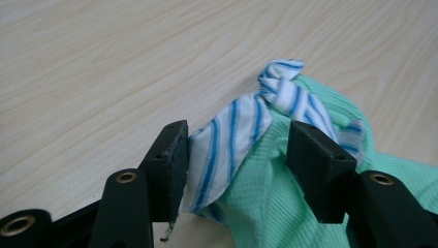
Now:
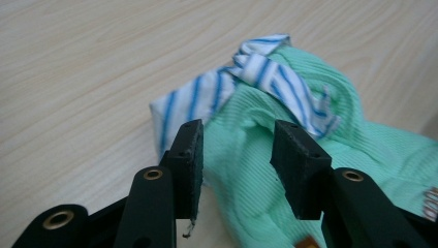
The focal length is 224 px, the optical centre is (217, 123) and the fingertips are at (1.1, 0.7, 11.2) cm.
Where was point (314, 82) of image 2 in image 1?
[332, 112]
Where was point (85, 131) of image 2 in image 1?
[83, 165]
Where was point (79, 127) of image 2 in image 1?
[76, 161]
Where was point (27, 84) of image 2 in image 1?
[18, 112]
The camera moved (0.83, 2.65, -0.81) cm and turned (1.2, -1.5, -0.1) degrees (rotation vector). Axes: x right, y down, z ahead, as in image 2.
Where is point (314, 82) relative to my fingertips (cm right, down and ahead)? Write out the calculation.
Match in image 1: (332, 112)
Lens distortion: small
With the camera's turn undone = (332, 112) rotated by (-1.2, 1.5, 0.1) degrees = (339, 117)
Disparity in y = 117 - 82 = 35 px
Pixels from centre = 117 - 123 = -6 px
Depth = (focal length · move down - pixels from centre · move ahead) / disparity = (224 · 2.65 - (-6) · (-0.81)) / 35 = (593.6 - 4.86) / 35 = 588.74 / 35 = 16.8 cm
Right of the camera = (x - centre x) · depth / focal length = (314 - 217) · 16.8 / 224 = 7.3 cm
Down from the camera = (y - centre y) · depth / focal length = (82 - 123) · 16.8 / 224 = -3.1 cm
From the fingertips = (right, down, depth) - fingertips = (7.3, -3.1, 16.8) - (1.1, 0.7, 11.2) = (6.2, -3.8, 5.6) cm
Between the fingers? no
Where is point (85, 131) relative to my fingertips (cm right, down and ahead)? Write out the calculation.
Match in image 1: (83, 165)
Lens distortion: small
With the camera's turn undone = (83, 165) rotated by (-1.2, 1.5, 0.1) degrees = (90, 169)
Disparity in y = 169 - 131 = 38 px
Pixels from centre = 169 - 123 = 46 px
Depth = (focal length · move down - pixels from centre · move ahead) / disparity = (224 · 2.65 - 46 · (-0.81)) / 38 = (593.6 - (-37.26)) / 38 = 630.86 / 38 = 16.6 cm
Right of the camera = (x - centre x) · depth / focal length = (85 - 217) · 16.6 / 224 = -9.8 cm
Down from the camera = (y - centre y) · depth / focal length = (131 - 123) · 16.6 / 224 = 0.6 cm
From the fingertips = (right, down, depth) - fingertips = (-9.8, 0.6, 16.6) - (1.1, 0.7, 11.2) = (-10.9, -0.1, 5.4) cm
Between the fingers? no
